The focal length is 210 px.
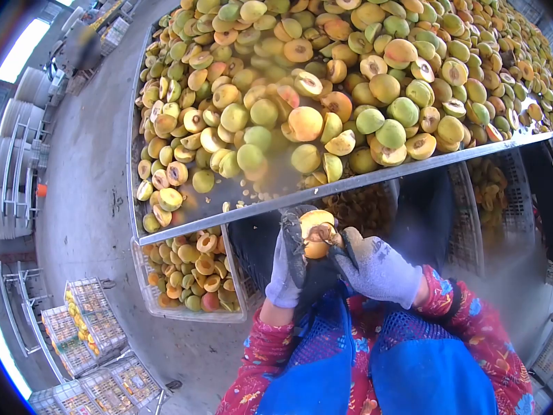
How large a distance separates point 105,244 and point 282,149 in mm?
1606

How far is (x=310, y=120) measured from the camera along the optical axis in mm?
360

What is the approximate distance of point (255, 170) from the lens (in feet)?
1.44

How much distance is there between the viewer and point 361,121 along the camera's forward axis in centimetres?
35.2

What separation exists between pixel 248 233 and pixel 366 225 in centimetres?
35.9

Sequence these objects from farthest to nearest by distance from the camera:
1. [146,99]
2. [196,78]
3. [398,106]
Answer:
[146,99], [196,78], [398,106]

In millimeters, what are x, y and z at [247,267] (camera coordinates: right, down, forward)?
(-73, 148, 511)

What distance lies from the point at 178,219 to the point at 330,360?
495 mm

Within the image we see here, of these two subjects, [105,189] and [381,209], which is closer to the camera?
[381,209]

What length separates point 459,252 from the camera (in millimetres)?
574

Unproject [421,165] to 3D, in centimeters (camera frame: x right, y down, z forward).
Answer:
(27.8, -8.2, 33.2)

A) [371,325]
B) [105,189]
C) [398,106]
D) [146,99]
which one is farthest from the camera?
[105,189]

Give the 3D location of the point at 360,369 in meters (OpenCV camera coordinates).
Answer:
(0.103, 0.206, 0.195)

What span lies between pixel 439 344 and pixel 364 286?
0.443 feet

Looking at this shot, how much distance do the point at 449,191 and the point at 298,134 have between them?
1.264ft

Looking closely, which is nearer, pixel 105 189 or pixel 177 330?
pixel 177 330

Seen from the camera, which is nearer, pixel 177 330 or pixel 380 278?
pixel 380 278

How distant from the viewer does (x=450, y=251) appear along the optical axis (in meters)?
0.64

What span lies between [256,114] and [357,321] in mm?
434

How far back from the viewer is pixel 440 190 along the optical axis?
38.1 cm

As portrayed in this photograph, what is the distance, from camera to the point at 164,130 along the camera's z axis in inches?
19.06

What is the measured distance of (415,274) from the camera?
0.23m

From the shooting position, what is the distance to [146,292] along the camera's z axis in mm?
753
